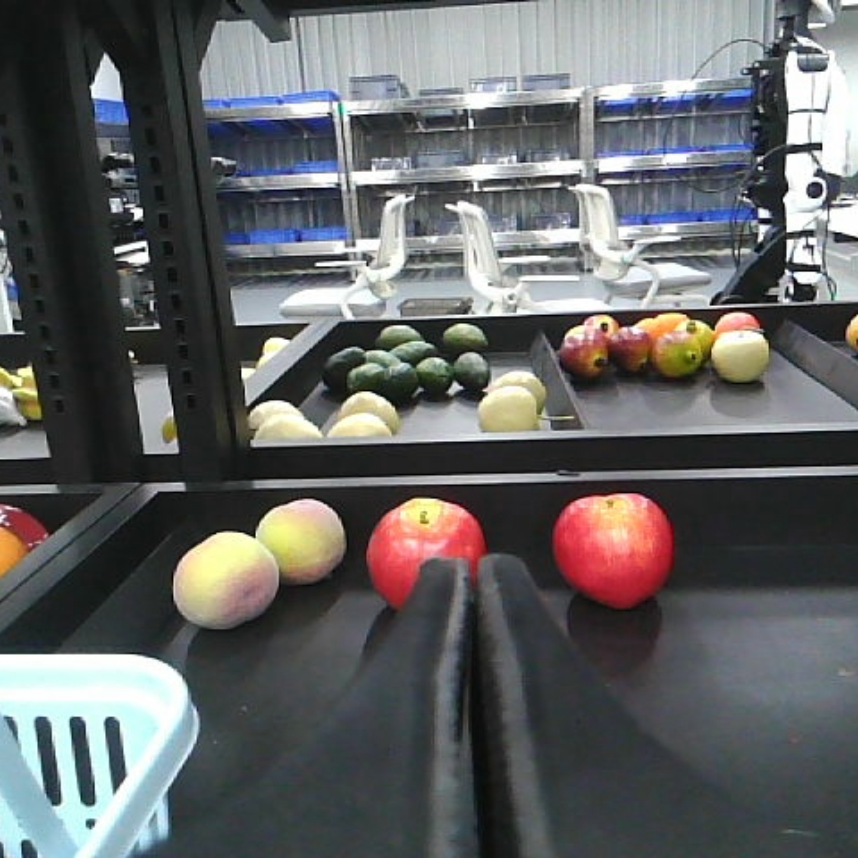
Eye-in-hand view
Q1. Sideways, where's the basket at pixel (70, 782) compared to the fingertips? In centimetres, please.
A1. Close to 17.9 cm to the left.

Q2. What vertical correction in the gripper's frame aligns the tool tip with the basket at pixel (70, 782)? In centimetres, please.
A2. It's 23.8 cm down.

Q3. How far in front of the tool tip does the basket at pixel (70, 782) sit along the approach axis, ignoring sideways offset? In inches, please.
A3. The basket at pixel (70, 782) is 8.6 in ahead.

